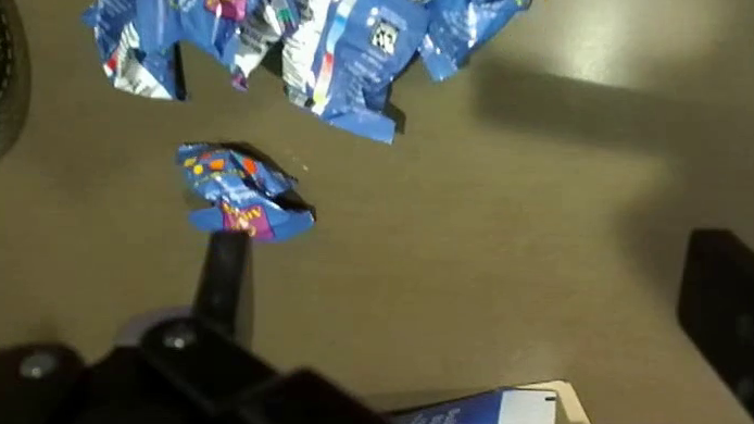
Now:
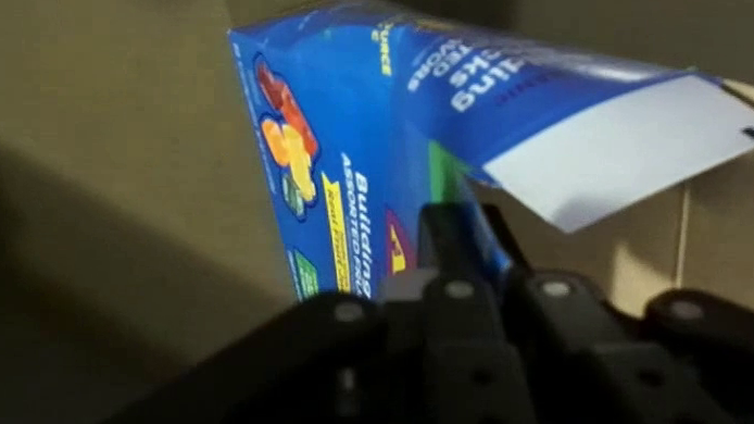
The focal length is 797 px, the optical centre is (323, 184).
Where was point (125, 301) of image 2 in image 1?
out of view
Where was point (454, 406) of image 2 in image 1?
on the gripper
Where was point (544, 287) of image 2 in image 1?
on the gripper
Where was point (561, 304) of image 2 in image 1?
on the gripper
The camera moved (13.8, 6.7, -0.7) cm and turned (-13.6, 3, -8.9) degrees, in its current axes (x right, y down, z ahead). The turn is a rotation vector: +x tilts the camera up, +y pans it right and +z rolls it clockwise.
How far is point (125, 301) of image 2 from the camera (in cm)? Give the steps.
Same point in image 1: out of view, so can't triangulate
Depth by eye ~ 58.0 cm
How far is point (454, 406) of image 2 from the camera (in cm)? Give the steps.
Same point in image 1: it moves with the camera, so can't triangulate
Depth by eye ~ 9.3 cm
